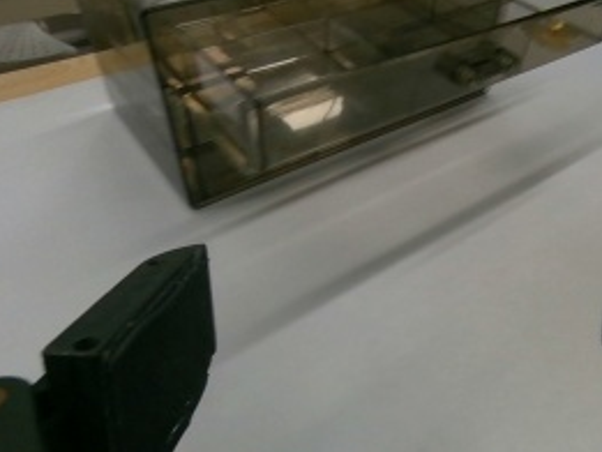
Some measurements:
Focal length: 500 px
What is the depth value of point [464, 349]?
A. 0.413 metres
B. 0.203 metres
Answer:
B. 0.203 metres
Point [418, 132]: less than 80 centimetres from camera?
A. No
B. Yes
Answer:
B. Yes
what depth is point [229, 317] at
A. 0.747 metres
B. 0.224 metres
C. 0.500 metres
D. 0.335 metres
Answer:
B. 0.224 metres
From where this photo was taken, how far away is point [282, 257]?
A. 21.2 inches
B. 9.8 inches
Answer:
B. 9.8 inches
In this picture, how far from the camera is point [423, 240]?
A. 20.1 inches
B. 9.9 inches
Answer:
B. 9.9 inches
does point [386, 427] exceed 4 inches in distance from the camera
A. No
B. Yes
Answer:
B. Yes
